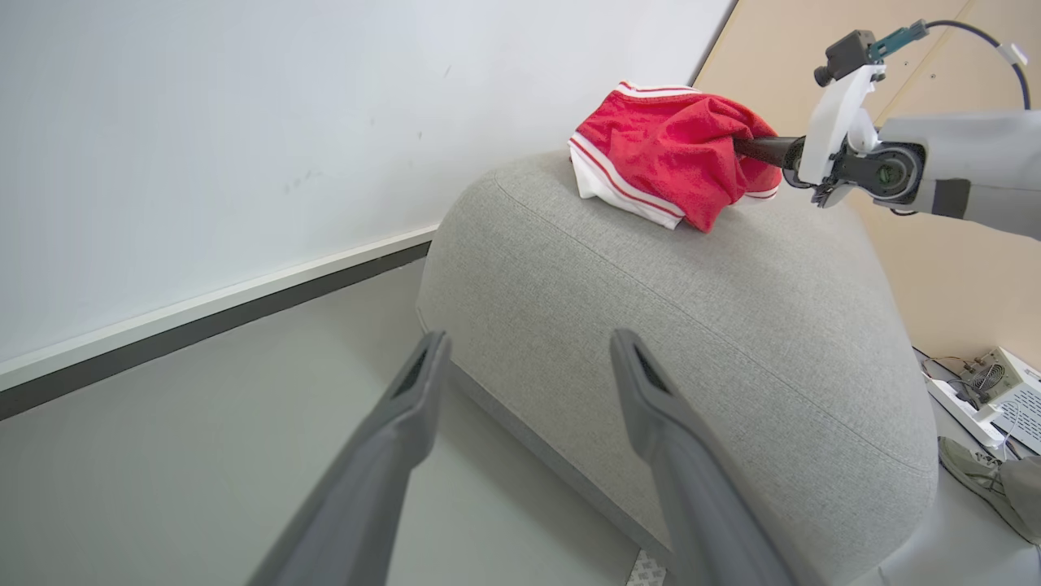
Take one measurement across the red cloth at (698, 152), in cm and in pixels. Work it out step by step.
Real size ≈ 20.8 cm
Edges: (608, 96), (768, 197)
Size in the image = √((768 − 608)² + (197 − 96)²) = 189 px
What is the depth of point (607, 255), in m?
0.380
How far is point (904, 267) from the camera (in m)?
1.215
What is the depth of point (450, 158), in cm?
70.7
